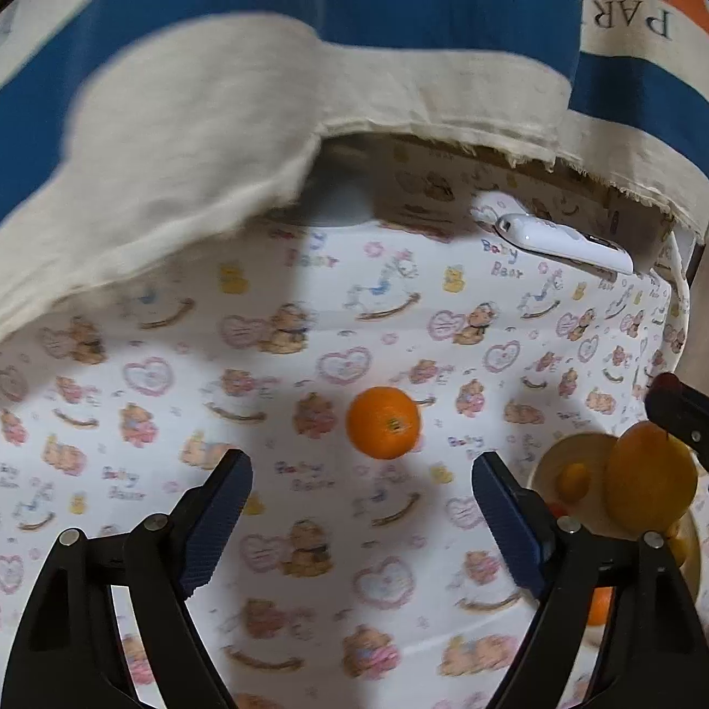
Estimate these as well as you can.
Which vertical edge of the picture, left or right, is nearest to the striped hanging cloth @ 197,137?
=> left
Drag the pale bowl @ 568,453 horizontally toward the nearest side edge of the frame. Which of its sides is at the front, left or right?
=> right
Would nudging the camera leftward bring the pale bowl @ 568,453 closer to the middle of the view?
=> no
